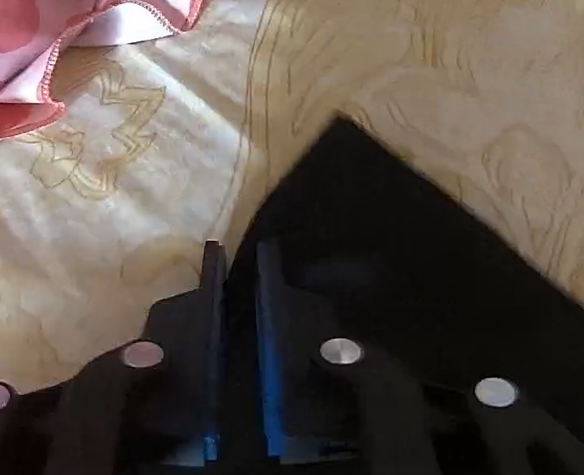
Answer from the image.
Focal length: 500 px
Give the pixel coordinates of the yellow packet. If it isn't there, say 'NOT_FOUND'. NOT_FOUND
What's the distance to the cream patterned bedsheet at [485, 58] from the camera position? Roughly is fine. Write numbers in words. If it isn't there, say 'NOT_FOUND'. one hundred sixty-six millimetres
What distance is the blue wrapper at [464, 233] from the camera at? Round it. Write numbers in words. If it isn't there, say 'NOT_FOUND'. NOT_FOUND
